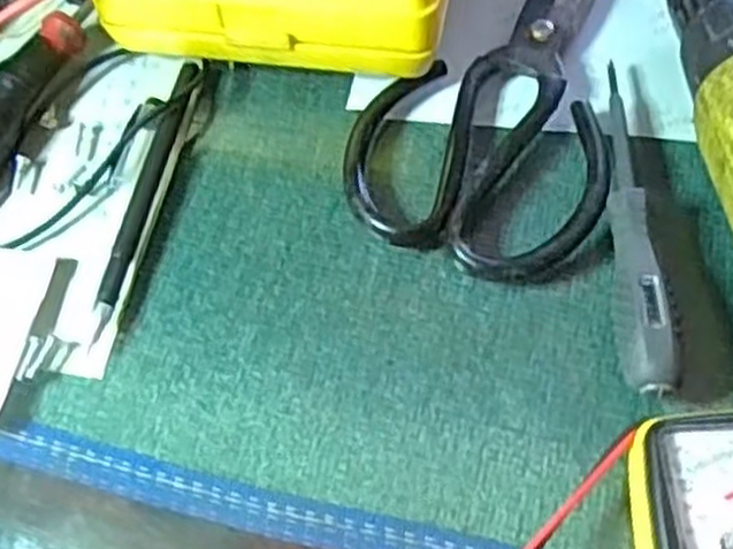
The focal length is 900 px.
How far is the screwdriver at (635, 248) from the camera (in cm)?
33.8
